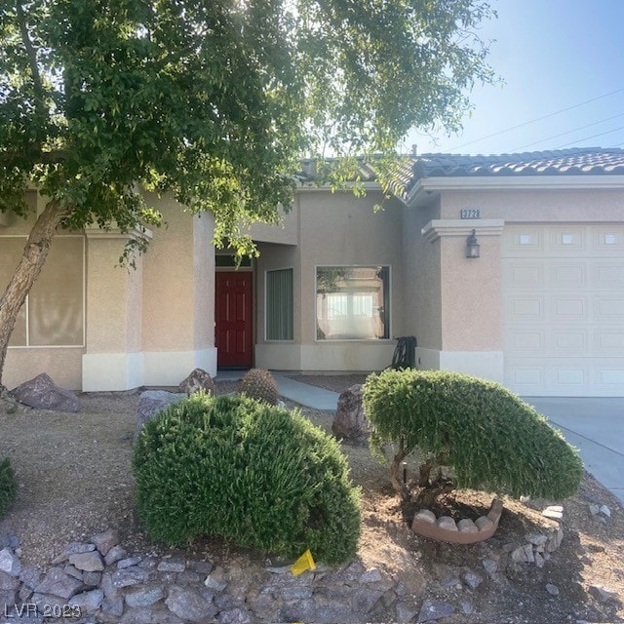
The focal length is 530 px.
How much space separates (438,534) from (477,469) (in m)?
0.56

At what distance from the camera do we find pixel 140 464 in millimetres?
3359

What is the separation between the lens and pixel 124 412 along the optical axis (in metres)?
6.89

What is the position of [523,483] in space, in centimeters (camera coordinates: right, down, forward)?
(141, 114, 355)

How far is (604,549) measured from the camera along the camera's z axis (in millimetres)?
3957

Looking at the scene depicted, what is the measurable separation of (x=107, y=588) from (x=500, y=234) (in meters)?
7.43

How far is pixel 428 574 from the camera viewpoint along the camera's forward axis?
3449 mm

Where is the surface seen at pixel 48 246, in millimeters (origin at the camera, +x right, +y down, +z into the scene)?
(-3232, -806, 6531)

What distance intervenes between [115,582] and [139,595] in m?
0.17

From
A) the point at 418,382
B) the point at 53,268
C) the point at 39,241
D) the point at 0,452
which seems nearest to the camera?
the point at 418,382

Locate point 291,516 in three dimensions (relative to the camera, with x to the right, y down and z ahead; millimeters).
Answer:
(-119, 1159, 3023)

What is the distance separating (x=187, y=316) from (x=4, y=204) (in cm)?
339

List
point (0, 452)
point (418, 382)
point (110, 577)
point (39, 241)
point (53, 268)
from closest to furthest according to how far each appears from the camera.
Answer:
point (110, 577), point (418, 382), point (0, 452), point (39, 241), point (53, 268)

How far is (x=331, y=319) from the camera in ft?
39.5

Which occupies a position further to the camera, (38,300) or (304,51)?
(38,300)

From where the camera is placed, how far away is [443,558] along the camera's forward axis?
360 centimetres

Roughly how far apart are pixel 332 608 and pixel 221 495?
92cm

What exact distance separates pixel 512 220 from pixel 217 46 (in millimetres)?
5541

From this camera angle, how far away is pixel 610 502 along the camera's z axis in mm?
4656

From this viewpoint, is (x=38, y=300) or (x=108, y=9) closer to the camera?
(x=108, y=9)

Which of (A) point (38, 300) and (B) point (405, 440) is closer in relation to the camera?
(B) point (405, 440)

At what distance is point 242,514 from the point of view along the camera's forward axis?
3.02 m

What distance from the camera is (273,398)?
21.7 feet
